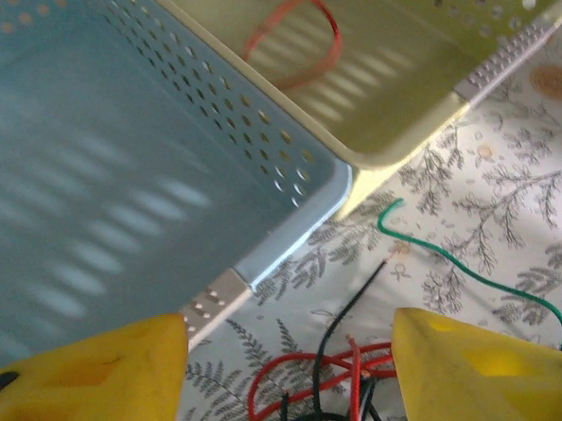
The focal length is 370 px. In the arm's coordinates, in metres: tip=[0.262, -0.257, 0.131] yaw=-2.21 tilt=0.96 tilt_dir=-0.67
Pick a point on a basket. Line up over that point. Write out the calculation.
Basket: at (145, 179)
Spot straight below the gripper: (283, 366)
Error right in the picture ~ -0.089 m
Error up in the picture ~ 0.112 m
Picture right, in the arm's axes = (cos(yaw), sin(yaw)) = (cos(-2.21), sin(-2.21)) = (-0.597, -0.803)
Picture up, in the arm's axes = (-sin(yaw), cos(yaw)) = (0.803, -0.597)
Move = error right * picture right + error up * picture up = -0.089 * (-0.597, -0.803) + 0.112 * (0.803, -0.597) = (0.143, 0.005) m
Target = tip + move = (0.262, -0.257) + (0.143, 0.005) = (0.405, -0.252) m
Distance to move = sqrt(0.143**2 + 0.005**2) = 0.143 m
Lined up before moving (within 0.02 m)? 0.143 >= 0.02, so no
